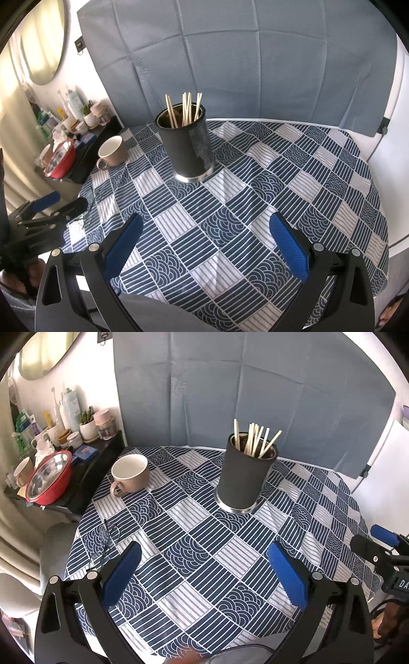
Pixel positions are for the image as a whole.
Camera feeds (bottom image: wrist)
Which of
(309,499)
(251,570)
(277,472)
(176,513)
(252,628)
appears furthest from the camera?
(277,472)

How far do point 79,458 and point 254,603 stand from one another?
598 millimetres

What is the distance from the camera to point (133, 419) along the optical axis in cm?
45.2

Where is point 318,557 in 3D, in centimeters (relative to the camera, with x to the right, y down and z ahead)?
(29.9, 15.3, 30.8)

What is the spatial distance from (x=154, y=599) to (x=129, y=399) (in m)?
0.554

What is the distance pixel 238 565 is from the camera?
0.296 metres

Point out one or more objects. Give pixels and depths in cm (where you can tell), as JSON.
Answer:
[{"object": "red bowl", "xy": [49, 478]}, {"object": "blue-grey backdrop", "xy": [230, 391], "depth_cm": 37.7}, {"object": "black cylindrical holder", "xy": [243, 480], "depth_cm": 30.7}, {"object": "dark side shelf", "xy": [100, 460], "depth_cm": 38.7}, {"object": "beige mug", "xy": [130, 475]}]

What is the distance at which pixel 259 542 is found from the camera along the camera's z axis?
0.334 m

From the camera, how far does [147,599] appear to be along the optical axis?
233 mm

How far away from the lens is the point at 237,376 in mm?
337

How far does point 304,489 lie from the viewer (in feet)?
1.537

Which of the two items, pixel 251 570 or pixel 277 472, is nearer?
pixel 251 570

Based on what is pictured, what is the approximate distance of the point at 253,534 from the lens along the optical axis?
13.66 inches

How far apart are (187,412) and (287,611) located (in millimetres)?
592

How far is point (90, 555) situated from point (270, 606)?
0.397 m

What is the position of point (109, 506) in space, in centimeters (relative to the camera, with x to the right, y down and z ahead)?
(-24.5, 2.1, 35.4)

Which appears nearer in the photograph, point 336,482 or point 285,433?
point 285,433

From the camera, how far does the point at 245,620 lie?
0.727 ft
